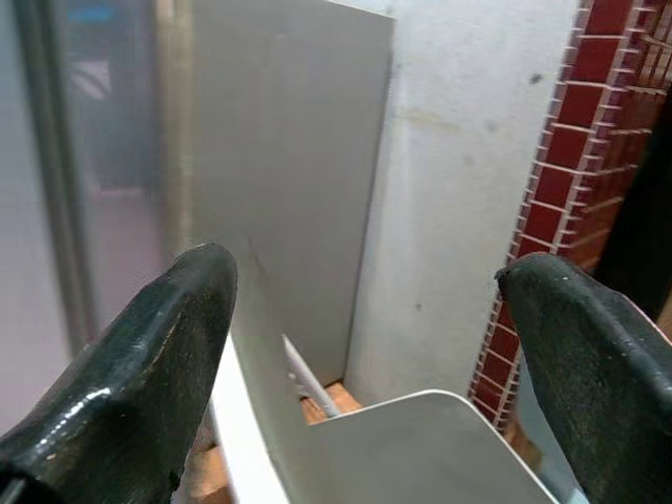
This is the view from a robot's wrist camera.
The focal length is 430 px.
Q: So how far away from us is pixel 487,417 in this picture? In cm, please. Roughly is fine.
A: About 72 centimetres
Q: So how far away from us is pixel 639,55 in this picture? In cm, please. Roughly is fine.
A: About 50 centimetres
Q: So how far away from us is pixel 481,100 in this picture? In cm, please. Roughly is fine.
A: About 66 centimetres
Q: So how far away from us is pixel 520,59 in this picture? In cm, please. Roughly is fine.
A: About 60 centimetres
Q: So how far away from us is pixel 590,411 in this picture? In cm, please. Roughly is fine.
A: About 7 centimetres
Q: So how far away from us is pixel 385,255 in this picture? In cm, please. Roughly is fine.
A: About 88 centimetres
